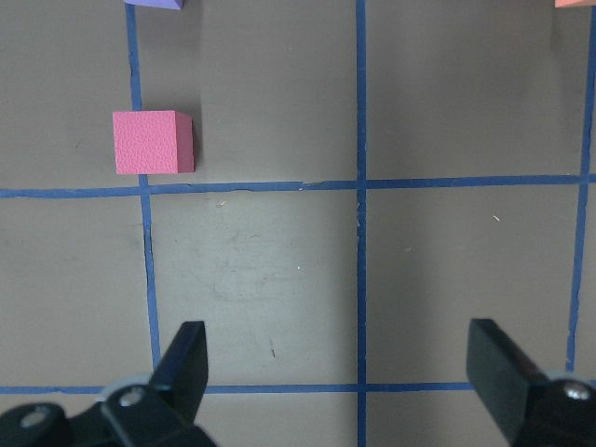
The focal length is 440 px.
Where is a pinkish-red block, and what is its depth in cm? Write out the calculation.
Pixel: (152, 139)
Edge pixels: (114, 143), (192, 140)
Size in the image = √((192 − 114)² + (143 − 140)²) = 78 px
True size ≈ 7.5 cm
Distance = focal length × true size ÷ size in the image = 440 × 7.5 ÷ 78 = 42.3 cm
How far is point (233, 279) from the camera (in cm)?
49.7
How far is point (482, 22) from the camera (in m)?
0.447
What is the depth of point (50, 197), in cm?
48.7
